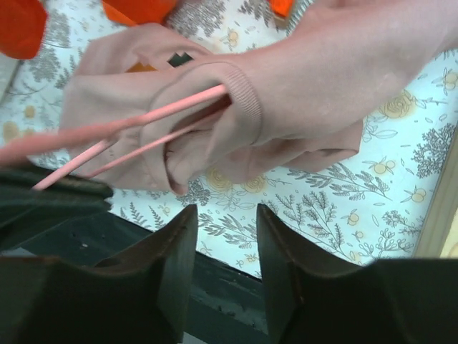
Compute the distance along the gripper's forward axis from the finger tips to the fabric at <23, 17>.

12.6 centimetres

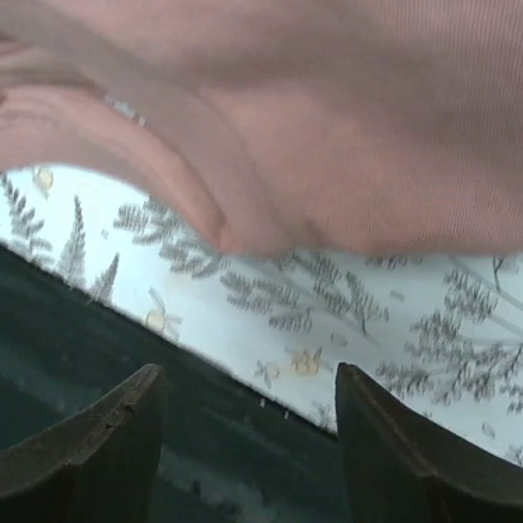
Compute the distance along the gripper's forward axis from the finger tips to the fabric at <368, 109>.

3.4 centimetres

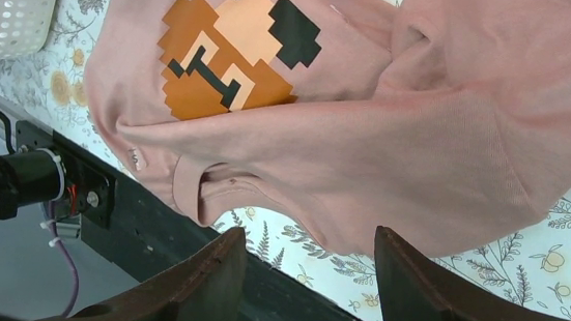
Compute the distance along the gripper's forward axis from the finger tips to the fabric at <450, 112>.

5.9 centimetres

